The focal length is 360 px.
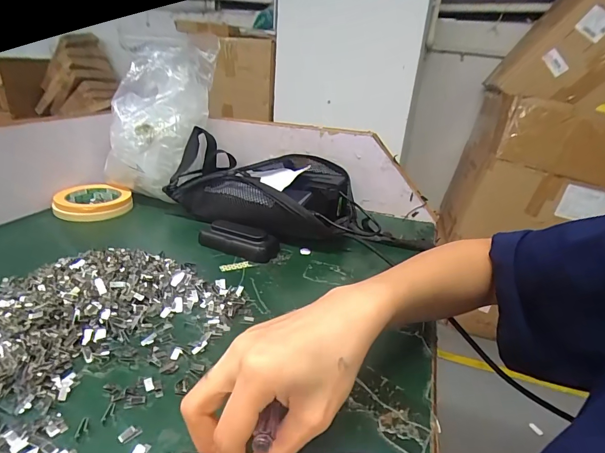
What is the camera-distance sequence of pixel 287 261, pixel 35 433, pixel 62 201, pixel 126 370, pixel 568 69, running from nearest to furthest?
pixel 35 433
pixel 126 370
pixel 287 261
pixel 62 201
pixel 568 69

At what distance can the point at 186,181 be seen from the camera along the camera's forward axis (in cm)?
58.7

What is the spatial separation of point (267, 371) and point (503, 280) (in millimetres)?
227

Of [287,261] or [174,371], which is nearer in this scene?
[174,371]

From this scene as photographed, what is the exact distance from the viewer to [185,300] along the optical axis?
14.48 inches

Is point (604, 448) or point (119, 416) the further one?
point (119, 416)

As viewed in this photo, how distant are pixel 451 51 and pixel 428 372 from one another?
1.86 m

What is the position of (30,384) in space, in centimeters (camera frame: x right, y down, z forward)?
(-19.9, 11.6, 26.8)

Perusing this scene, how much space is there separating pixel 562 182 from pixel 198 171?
3.862 feet

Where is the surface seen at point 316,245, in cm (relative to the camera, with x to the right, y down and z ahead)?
(1.9, 2.6, 50.3)

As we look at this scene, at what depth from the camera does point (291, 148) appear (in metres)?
0.62

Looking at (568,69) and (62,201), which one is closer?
(62,201)

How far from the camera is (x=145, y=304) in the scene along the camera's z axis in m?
0.36

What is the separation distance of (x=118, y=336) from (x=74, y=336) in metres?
0.03

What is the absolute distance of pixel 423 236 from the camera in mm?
551

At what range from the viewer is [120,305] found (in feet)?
1.14

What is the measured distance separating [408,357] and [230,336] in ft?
0.53

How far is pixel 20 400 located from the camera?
258 mm

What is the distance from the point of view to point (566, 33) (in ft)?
3.85

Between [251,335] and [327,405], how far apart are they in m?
0.06

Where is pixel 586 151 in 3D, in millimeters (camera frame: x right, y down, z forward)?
(903, -239, 1160)

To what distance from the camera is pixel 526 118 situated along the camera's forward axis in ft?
3.90

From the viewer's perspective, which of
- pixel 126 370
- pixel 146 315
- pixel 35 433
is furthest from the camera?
pixel 146 315
